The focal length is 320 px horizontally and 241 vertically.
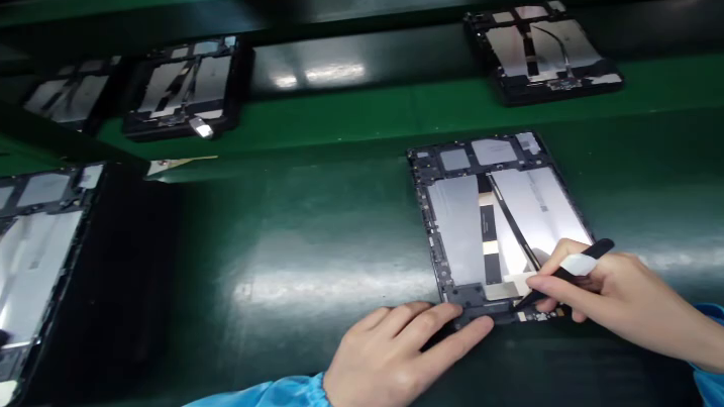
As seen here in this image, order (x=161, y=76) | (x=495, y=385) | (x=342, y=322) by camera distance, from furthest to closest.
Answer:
(x=161, y=76)
(x=342, y=322)
(x=495, y=385)

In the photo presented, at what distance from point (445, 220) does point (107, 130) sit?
512 millimetres

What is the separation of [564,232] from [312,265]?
25.7cm

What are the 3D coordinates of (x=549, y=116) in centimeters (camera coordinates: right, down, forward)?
(23.9, -14.6, 36.1)

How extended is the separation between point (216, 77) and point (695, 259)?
671 millimetres

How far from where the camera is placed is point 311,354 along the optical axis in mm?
329

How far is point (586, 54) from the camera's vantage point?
36.4 centimetres

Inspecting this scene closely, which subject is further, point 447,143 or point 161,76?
point 161,76

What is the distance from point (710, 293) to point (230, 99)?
63.0 cm

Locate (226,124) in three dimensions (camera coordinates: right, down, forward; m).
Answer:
(-0.184, -0.149, 0.470)

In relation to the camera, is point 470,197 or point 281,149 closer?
point 470,197

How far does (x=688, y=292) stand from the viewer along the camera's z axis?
258mm

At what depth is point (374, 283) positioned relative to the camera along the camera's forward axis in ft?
1.109

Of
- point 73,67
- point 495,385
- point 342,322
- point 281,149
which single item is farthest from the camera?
point 73,67

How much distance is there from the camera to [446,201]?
0.325 metres

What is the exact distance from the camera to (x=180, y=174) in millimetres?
460

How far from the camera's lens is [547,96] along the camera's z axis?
358 millimetres

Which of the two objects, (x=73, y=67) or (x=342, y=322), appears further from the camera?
(x=73, y=67)

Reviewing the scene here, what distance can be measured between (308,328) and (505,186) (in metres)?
0.265

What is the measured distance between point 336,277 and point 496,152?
244 mm

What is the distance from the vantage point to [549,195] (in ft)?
0.983

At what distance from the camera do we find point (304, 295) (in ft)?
1.151

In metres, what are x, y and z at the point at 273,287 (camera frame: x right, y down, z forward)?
(-0.085, 0.111, 0.364)
